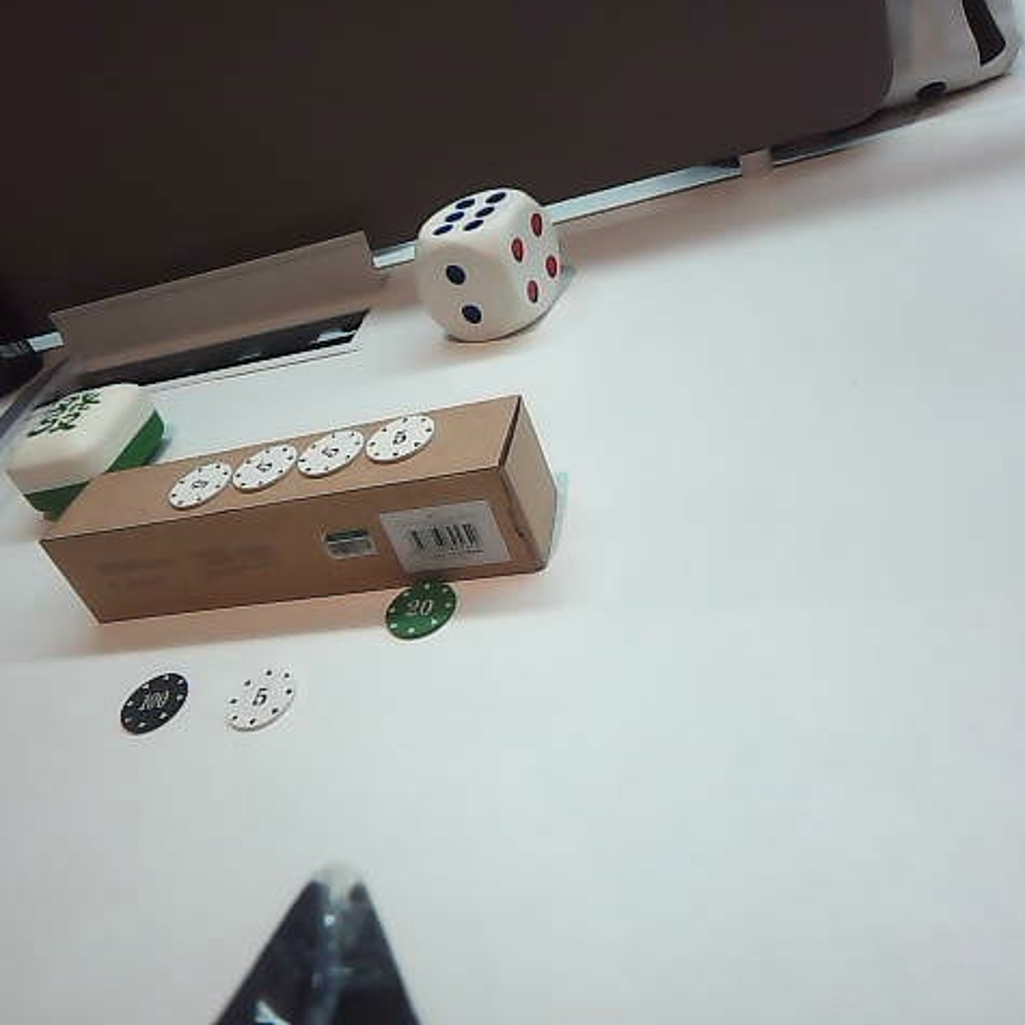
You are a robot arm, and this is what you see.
The breadth of the white die is about 106 millimeters.
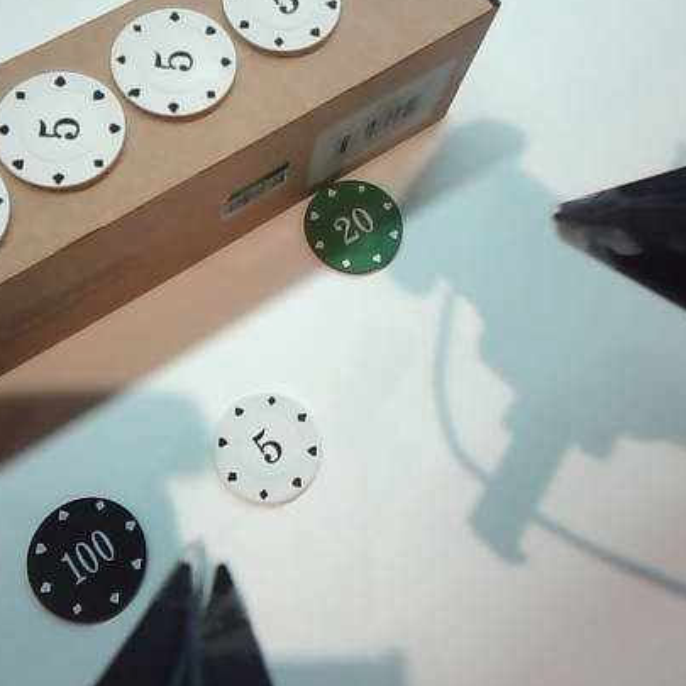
The breadth of the green chip is about 37 millimeters.
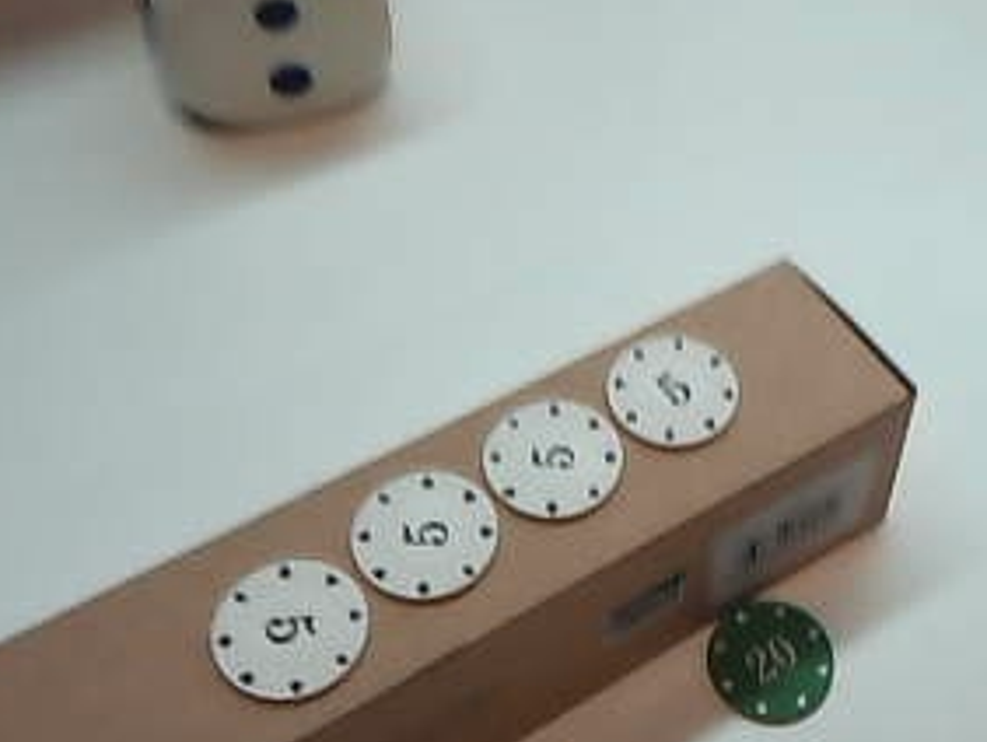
The breadth of the white chip at pixel column 292, row 621 is about 38 millimeters.
